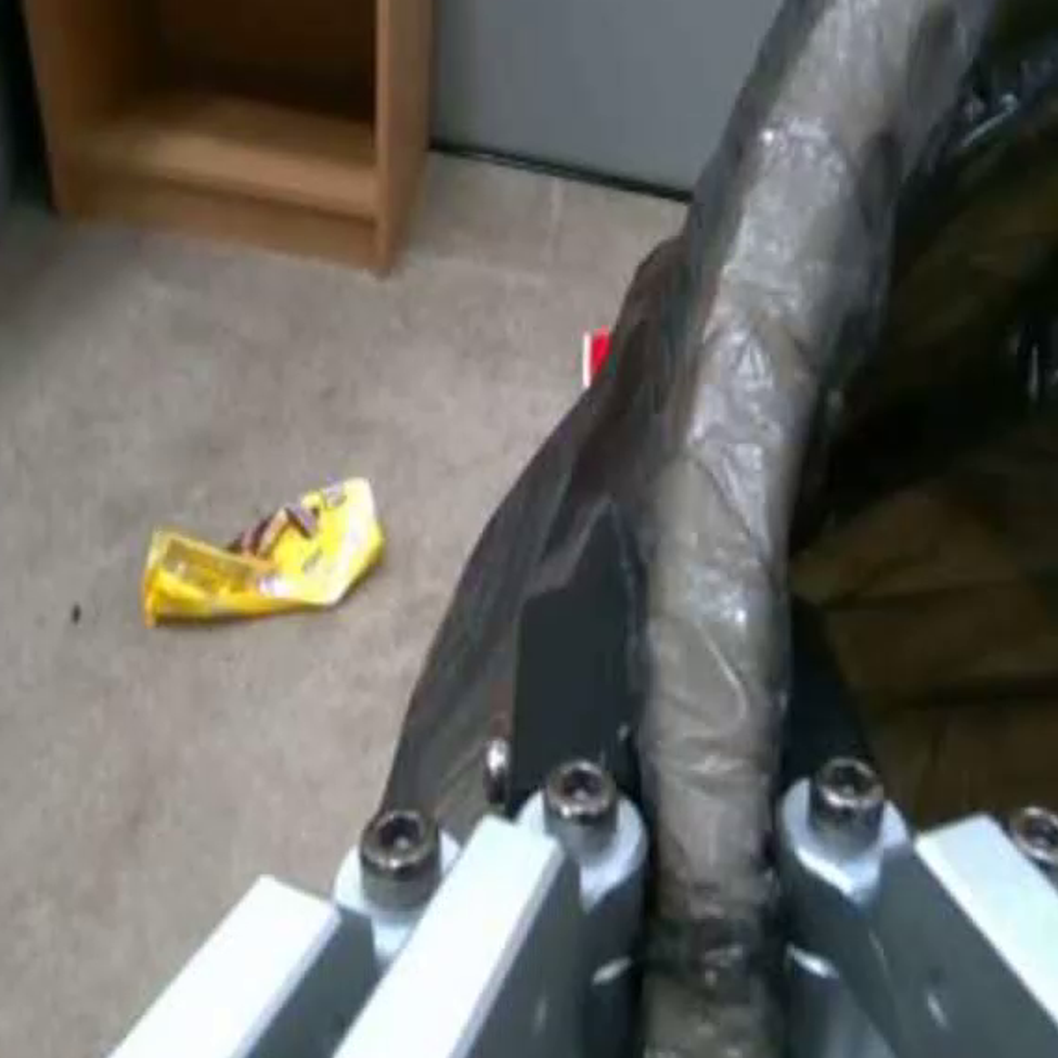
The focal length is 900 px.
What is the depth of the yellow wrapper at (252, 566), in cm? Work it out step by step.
Physical span ≈ 18.3 cm
Edge pixels: (143, 596), (381, 532)
Span in pixels = √((381 − 143)² + (596 − 532)²) = 246 px
Distance = focal length × physical span / span in pixels = 900 × 18.3 / 246 = 67.0 cm
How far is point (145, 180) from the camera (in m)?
1.016
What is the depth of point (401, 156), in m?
1.062
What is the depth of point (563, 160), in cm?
127.9
